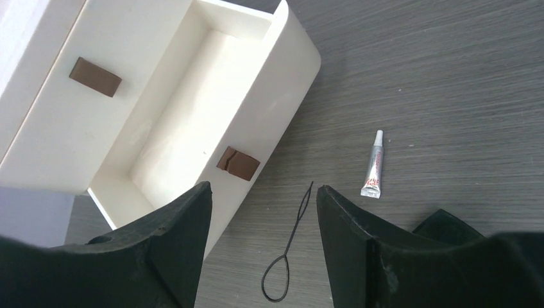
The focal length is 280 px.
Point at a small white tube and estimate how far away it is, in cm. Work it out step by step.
Location: (374, 165)
Edges: (369, 197), (382, 143)
Size in the image = sqrt((382 - 369)^2 + (197 - 143)^2) = 56 px
Physical size: about 5.8 cm
Distance = focal length * physical size / size in the image = 280 * 5.8 / 56 = 29.0 cm
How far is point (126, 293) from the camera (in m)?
0.062
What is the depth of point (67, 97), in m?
0.245
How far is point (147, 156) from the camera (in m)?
0.348
